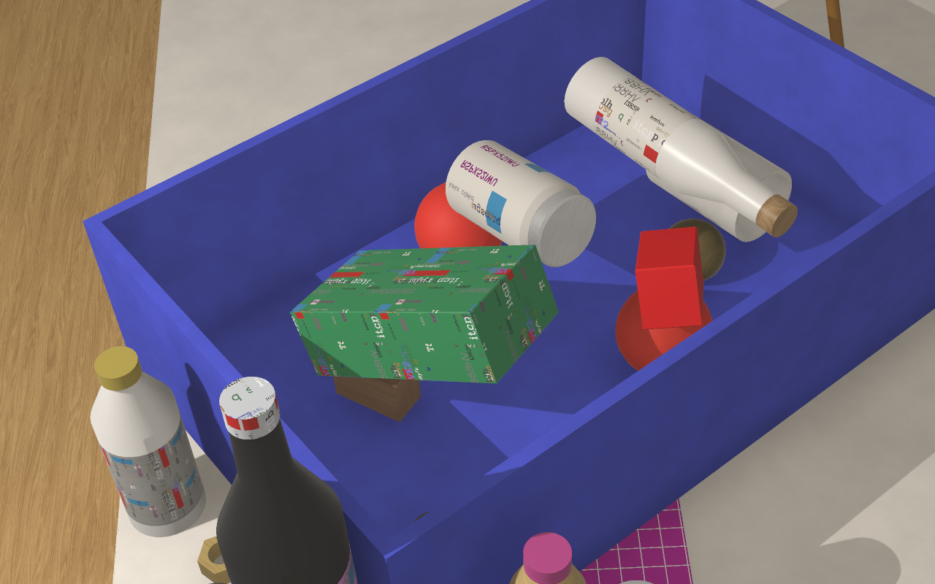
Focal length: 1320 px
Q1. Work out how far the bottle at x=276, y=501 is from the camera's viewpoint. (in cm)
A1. 74.1

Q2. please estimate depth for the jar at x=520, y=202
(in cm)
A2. 103.7

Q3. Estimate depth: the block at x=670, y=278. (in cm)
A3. 97.5

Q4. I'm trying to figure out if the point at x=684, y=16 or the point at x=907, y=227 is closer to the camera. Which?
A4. point at x=907, y=227

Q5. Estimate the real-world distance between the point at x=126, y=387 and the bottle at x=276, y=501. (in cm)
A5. 21.9

